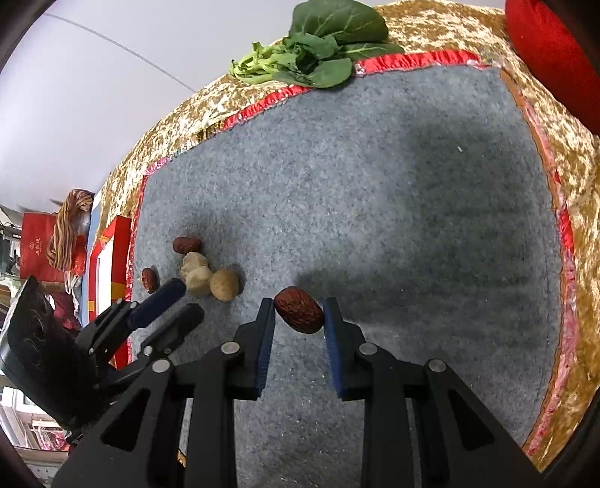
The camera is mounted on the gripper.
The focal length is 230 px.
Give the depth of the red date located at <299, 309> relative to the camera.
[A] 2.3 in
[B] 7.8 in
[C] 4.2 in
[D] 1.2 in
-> [C] 4.2 in
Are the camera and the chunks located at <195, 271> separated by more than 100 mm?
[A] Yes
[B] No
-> [A] Yes
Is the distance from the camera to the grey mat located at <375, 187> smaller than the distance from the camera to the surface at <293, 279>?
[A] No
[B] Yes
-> [B] Yes
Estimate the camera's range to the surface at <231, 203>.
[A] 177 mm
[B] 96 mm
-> [A] 177 mm
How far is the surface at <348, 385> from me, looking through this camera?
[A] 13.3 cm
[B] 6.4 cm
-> [B] 6.4 cm
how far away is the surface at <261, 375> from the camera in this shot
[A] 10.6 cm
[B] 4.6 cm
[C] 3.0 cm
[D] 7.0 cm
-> [D] 7.0 cm
